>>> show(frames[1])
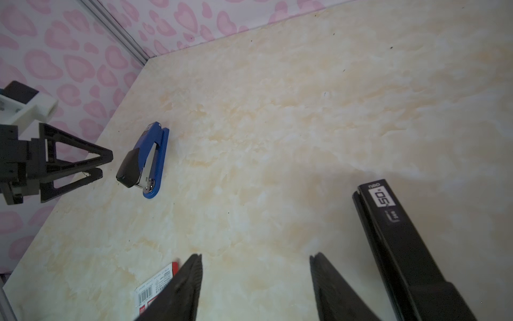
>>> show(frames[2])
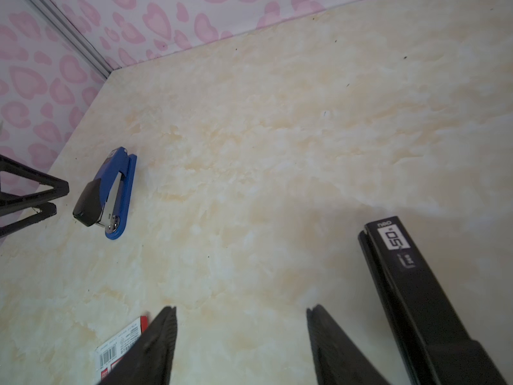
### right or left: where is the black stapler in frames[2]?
right

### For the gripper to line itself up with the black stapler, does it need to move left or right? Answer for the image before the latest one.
right

